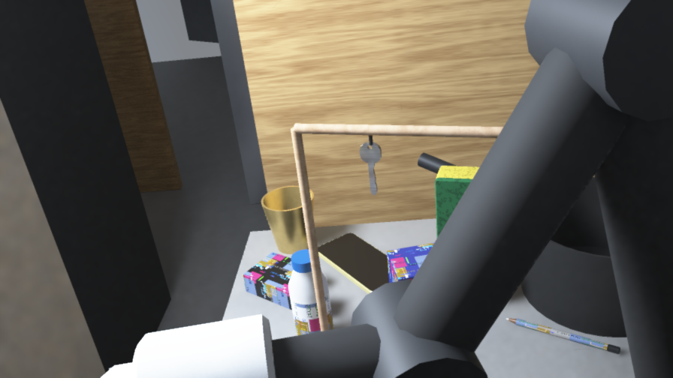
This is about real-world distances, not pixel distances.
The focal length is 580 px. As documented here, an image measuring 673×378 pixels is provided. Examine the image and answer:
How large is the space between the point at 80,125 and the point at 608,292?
130.6 centimetres

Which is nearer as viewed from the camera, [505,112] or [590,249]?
[590,249]

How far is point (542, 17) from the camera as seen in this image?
245 mm

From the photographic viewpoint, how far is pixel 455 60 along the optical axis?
1089 millimetres

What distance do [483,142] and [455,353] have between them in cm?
94.6

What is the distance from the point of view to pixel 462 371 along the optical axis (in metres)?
0.26

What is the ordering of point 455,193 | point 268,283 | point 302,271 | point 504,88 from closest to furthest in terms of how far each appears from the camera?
point 455,193
point 302,271
point 268,283
point 504,88

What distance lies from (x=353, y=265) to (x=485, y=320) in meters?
0.61

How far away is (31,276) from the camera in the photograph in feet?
3.17

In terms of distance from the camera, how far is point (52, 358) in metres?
1.01

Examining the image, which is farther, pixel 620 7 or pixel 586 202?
pixel 586 202

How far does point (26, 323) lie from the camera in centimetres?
94.4

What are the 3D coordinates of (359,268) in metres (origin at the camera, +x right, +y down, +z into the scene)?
(0.034, 0.118, 0.860)

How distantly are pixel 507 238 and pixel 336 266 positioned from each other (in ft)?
2.09

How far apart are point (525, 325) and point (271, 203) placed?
0.43 meters

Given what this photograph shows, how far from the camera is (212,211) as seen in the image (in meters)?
2.58

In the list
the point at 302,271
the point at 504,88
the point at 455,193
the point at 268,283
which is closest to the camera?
the point at 455,193

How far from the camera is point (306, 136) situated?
1.17 meters

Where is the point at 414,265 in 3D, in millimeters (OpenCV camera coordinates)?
(100, 97, 745)

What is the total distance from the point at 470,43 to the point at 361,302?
86.2 centimetres

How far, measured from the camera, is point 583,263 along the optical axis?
664mm

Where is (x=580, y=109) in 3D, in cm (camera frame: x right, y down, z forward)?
(9.5, -3.1, 22.8)

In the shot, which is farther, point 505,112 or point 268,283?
point 505,112
